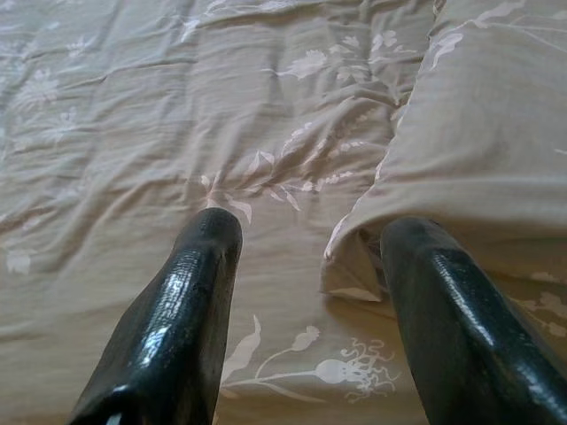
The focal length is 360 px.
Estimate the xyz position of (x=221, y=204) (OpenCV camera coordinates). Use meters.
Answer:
(-0.076, -0.009, 0.436)

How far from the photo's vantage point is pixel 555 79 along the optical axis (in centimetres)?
35.6

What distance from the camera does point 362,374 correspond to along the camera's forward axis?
33.1cm

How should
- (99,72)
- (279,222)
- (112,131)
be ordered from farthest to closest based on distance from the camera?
(99,72) → (112,131) → (279,222)

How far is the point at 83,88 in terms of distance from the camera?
564mm

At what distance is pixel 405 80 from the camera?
1.680 ft

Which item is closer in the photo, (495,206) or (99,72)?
(495,206)

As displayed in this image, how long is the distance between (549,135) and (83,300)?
1.627 ft

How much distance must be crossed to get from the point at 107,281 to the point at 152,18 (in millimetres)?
485

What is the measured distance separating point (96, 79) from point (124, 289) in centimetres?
37.1

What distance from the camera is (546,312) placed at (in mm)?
300

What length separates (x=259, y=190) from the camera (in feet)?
1.445

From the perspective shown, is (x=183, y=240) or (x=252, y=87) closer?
(x=183, y=240)

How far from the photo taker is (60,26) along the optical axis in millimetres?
647

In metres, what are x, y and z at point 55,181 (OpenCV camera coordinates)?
(-0.308, -0.041, 0.478)

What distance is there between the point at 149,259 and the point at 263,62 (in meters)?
0.347

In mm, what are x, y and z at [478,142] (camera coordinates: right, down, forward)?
(172, -62, 309)

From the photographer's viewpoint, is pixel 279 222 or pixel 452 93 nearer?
pixel 452 93

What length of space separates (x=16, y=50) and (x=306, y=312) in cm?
67.8

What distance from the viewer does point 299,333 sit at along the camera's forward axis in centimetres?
35.4

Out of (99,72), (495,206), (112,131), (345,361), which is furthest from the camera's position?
(99,72)

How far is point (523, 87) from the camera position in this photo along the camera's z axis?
0.346 meters

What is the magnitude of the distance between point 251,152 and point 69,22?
47.9 centimetres
